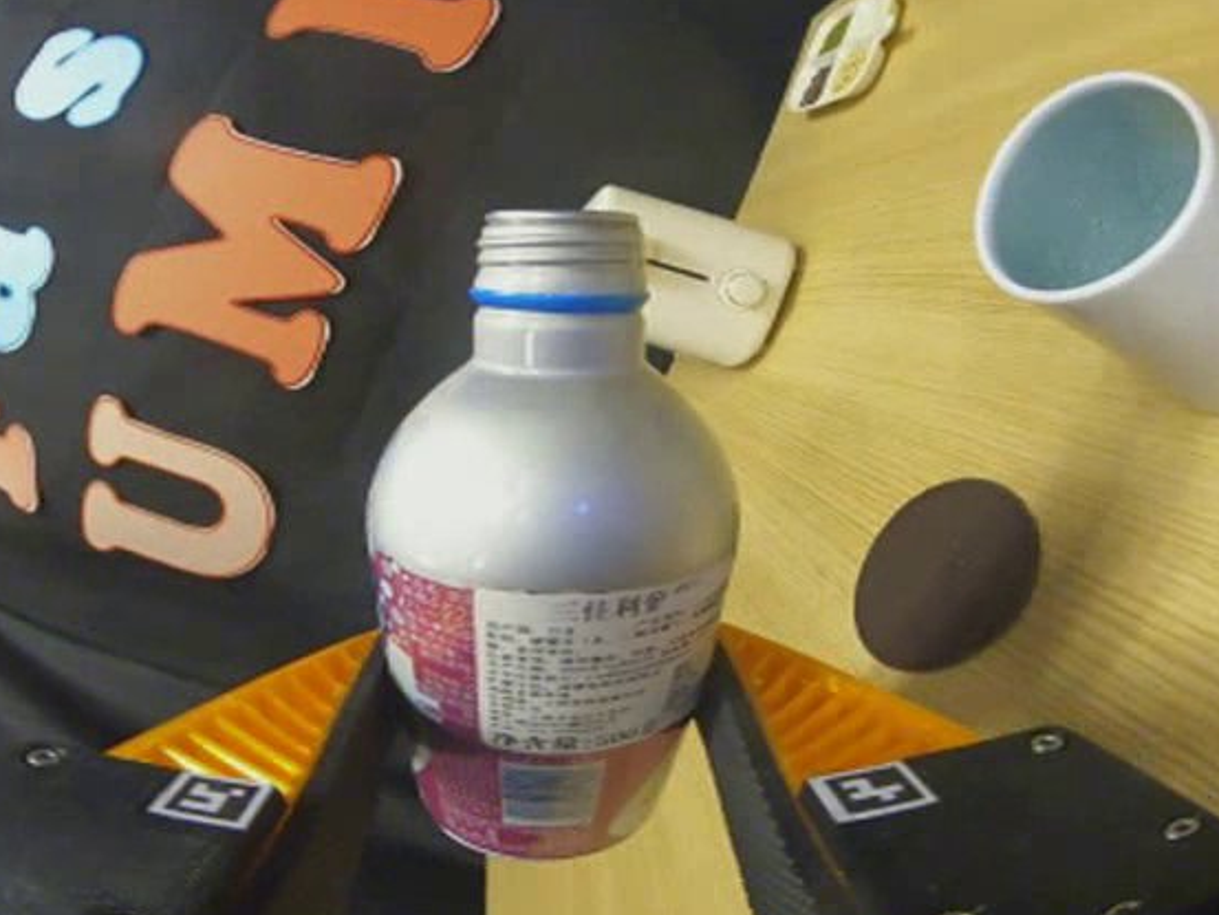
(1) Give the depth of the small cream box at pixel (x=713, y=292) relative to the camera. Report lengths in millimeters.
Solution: 494 millimeters
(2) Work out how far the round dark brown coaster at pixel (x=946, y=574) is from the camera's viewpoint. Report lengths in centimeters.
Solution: 26.5 centimeters
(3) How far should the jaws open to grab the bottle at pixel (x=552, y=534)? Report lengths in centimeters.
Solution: 5.9 centimeters
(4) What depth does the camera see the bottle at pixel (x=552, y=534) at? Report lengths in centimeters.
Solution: 9.9 centimeters
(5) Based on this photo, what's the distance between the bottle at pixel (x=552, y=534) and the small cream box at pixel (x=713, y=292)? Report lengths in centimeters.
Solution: 42.9 centimeters
